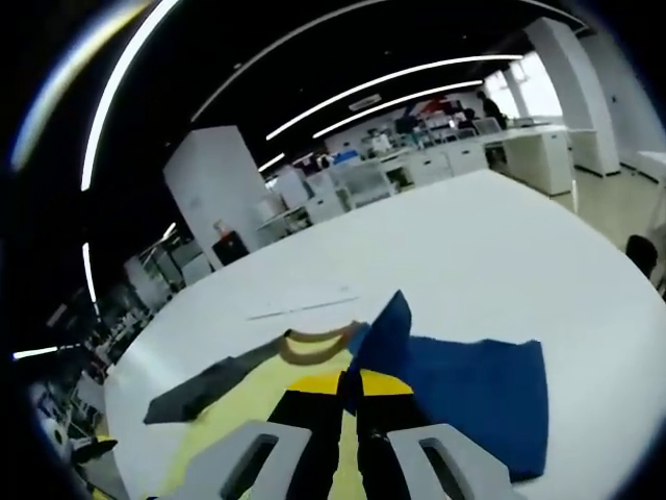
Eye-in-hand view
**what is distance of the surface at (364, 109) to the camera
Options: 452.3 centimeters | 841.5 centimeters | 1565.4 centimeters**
452.3 centimeters

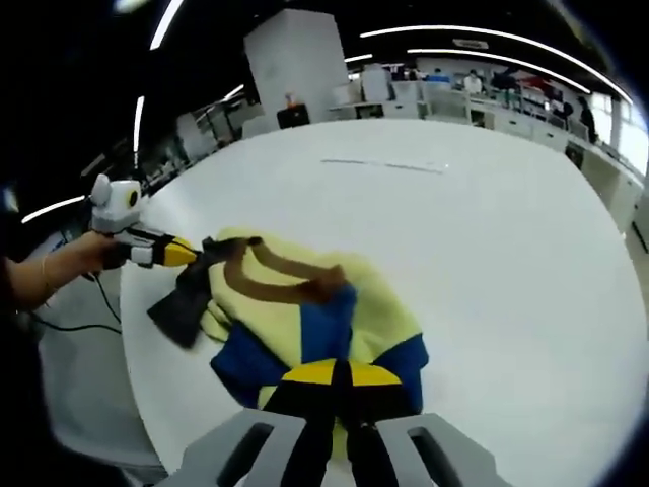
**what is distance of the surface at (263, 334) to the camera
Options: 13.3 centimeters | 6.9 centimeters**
13.3 centimeters

